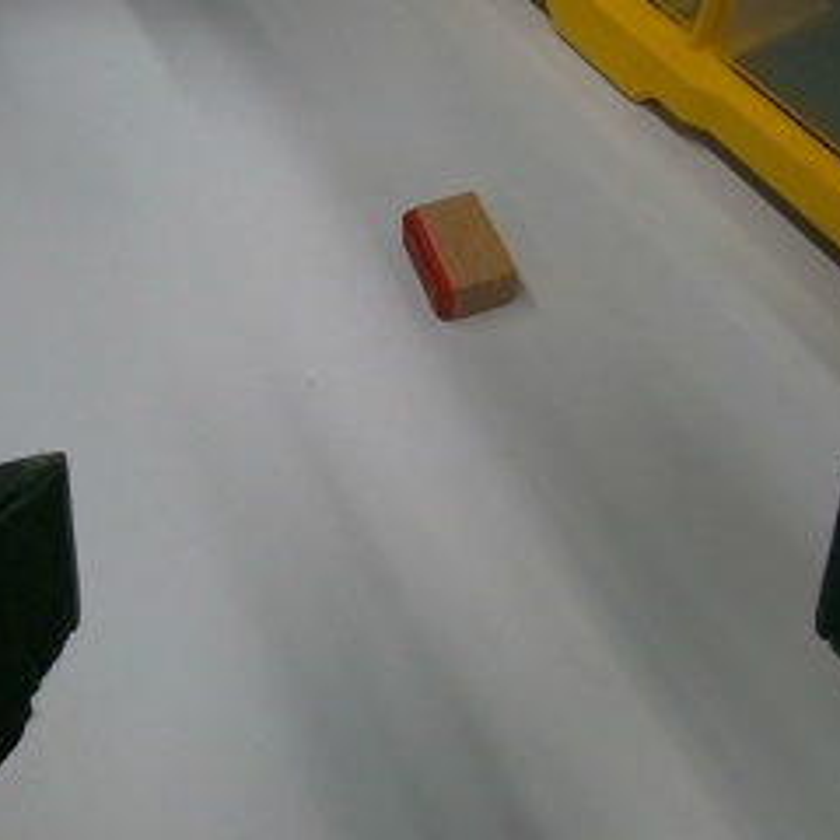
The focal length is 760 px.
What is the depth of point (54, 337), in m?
0.239
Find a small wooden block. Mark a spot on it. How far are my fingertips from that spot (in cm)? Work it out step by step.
Where the fingertips would meet: pixel (430, 464), depth ≈ 11.2 cm
Small wooden block: pixel (449, 236), depth ≈ 23.3 cm
Forward = object depth - fingertip depth = 23.3 - 11.2 = 12.1 cm
Right of the fingertips ≈ 1.6 cm
Down from the fingertips ≈ -6.3 cm
Straight-line distance = √(forward² + right² + down²) = √(12.1² + 1.6² + (-6.3)²) = 13.7 cm
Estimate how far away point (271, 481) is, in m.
0.213
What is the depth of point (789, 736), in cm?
17.7
